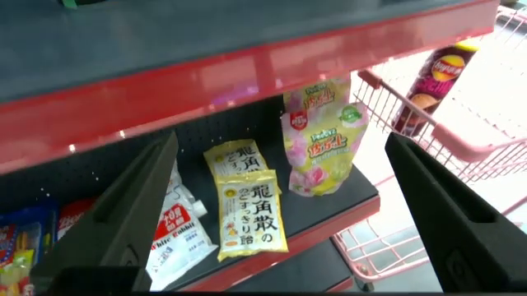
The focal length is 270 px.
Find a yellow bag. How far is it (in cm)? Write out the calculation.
Location: (251, 225)
Edge pixels: (220, 218), (280, 210)
Apparent size = √((280 - 220)² + (218 - 210)²) = 61 px
True size ≈ 12.2 cm
Distance from the camera = focal length · true size / apparent size = 270 · 12.2 / 61 = 54.0 cm
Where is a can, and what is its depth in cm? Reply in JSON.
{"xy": [449, 58], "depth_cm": 48.8}
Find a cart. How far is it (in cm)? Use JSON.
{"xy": [482, 155], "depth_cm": 40.6}
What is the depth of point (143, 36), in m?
0.224
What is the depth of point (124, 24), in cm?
24.5
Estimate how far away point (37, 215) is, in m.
0.536
